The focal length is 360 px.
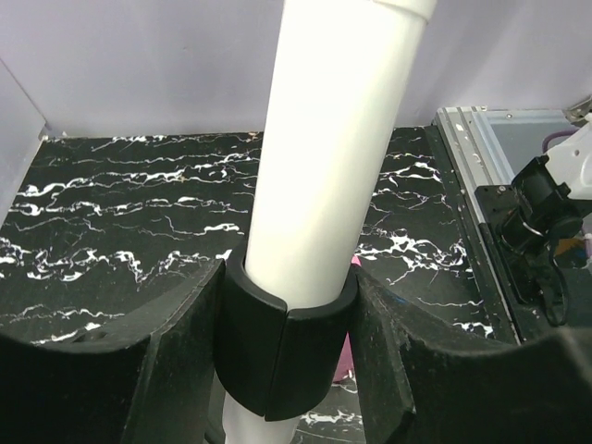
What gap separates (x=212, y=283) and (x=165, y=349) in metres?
0.04

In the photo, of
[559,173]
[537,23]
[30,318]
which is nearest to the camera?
[559,173]

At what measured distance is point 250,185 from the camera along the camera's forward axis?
59.8 centimetres

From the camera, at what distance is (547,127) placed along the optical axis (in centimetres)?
67.3

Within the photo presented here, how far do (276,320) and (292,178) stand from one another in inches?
1.63

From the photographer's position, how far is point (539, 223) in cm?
43.9

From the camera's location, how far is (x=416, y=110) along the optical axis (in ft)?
2.27

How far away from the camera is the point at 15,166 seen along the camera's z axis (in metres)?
0.60

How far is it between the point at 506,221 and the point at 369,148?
0.51 m

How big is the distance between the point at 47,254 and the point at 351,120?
0.58 meters

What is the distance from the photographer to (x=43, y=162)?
24.72 inches

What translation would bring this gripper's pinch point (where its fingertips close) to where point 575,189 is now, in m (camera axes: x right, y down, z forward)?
(0.314, -0.057, 0.240)

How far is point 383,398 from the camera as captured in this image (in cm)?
8.6

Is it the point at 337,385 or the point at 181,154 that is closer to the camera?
the point at 337,385

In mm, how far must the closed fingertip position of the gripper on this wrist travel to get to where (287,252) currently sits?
46

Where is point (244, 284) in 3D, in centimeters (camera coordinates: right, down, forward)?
(-1.4, 1.8, 11.1)

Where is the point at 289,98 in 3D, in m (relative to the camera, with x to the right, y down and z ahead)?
(0.000, -0.032, 0.092)

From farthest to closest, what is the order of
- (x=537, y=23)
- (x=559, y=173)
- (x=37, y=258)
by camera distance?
(x=537, y=23), (x=37, y=258), (x=559, y=173)

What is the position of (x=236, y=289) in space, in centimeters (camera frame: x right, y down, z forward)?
(-1.6, 2.0, 11.1)

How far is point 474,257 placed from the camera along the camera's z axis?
0.52 m

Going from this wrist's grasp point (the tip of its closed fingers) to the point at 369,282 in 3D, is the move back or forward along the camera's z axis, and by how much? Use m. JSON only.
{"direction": "back", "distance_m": 0.034}

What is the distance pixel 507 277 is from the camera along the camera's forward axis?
50.0 cm

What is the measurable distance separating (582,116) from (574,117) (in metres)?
0.02

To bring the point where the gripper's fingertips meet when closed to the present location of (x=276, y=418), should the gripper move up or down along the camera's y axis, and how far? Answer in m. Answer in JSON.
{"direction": "down", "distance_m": 0.046}

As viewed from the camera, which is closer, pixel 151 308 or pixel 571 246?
pixel 151 308

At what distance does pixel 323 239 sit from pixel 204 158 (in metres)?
0.56
